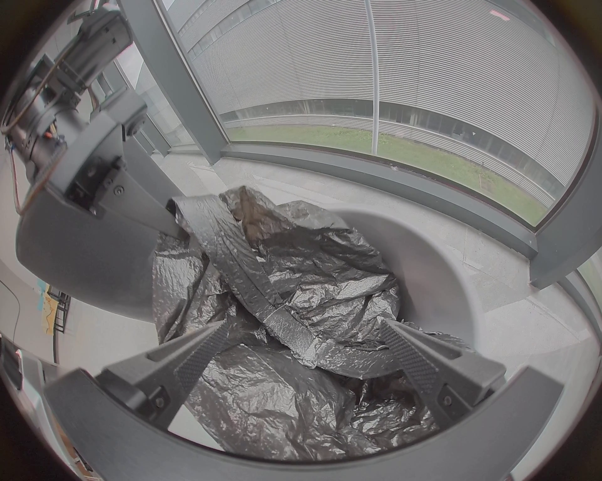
the spot at x=298, y=124 observed depth - 49.5 centimeters
depth margin the spot at x=262, y=189 over the spot at x=423, y=197 - 19.5 centimeters
the spot at x=230, y=135 depth from viewpoint - 72.7 centimeters
the spot at x=448, y=215 observed depth - 34.6 centimeters
depth at the spot at x=335, y=118 - 41.1 centimeters
camera depth of the spot at x=343, y=116 - 39.2 centimeters
